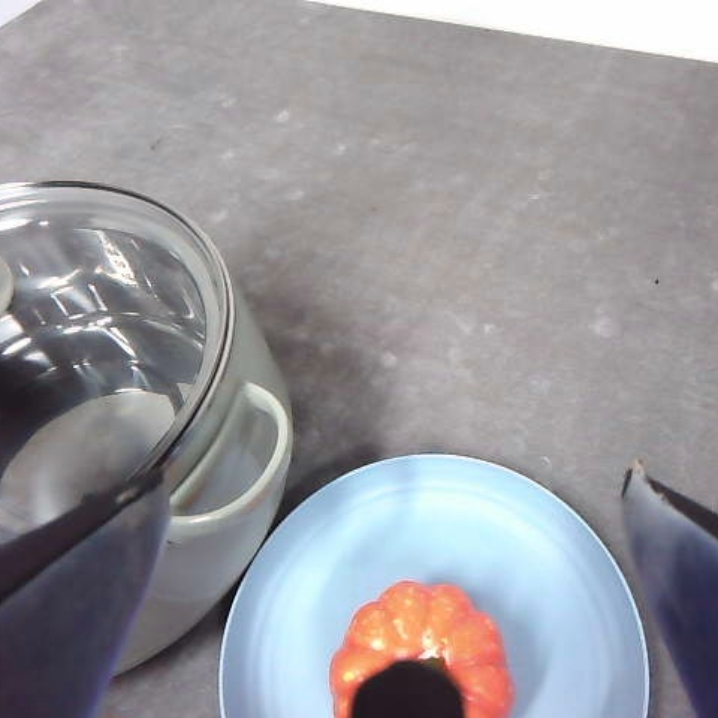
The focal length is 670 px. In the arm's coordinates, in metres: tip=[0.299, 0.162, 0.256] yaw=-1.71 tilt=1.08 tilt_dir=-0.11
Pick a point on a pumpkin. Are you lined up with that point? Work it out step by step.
Pumpkin: pixel (422, 645)
Where the gripper would land, going straight down: below the picture
Error right in the picture ≈ 0.002 m
Error up in the picture ≈ 0.027 m
Picture right, in the arm's axes = (cos(yaw), sin(yaw)) = (cos(-1.71), sin(-1.71)) = (-0.139, -0.990)
Picture up, in the arm's axes = (-sin(yaw), cos(yaw)) = (0.990, -0.139)
Move = error right × picture right + error up × picture up = 0.002 × (-0.139, -0.990) + 0.027 × (0.990, -0.139) = (0.026, -0.006) m
Goal = tip + move = (0.299, 0.162) + (0.026, -0.006) = (0.325, 0.156) m
Length of the move = √(0.026² + (-0.006)²) = 0.027 m
Lined up (within 0.02 m)? 0.027 ≥ 0.02, so no
